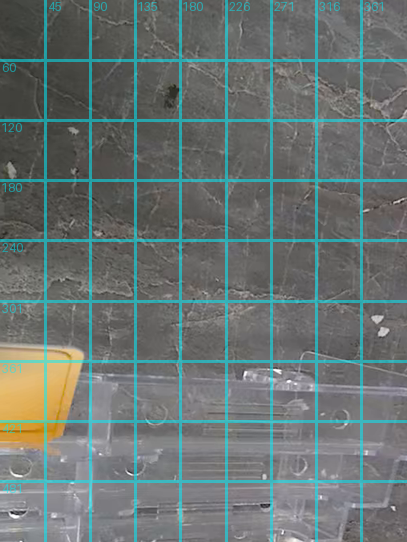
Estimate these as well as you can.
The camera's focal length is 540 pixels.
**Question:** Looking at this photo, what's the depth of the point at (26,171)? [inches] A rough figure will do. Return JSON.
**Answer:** {"estimate_in": 9}

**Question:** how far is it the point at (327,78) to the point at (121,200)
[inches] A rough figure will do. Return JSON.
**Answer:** {"estimate_in": 4}

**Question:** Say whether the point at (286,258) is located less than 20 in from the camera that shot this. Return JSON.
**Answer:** {"estimate": true}

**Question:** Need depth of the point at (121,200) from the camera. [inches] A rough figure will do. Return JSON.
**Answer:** {"estimate_in": 9}

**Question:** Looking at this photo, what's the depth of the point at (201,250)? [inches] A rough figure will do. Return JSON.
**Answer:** {"estimate_in": 9}

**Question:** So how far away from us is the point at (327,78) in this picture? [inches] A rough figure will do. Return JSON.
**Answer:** {"estimate_in": 10}

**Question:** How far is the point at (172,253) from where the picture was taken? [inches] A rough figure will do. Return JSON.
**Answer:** {"estimate_in": 9}

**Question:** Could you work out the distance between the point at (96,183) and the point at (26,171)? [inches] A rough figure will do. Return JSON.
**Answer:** {"estimate_in": 1}

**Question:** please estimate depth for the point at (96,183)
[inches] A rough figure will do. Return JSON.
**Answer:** {"estimate_in": 9}

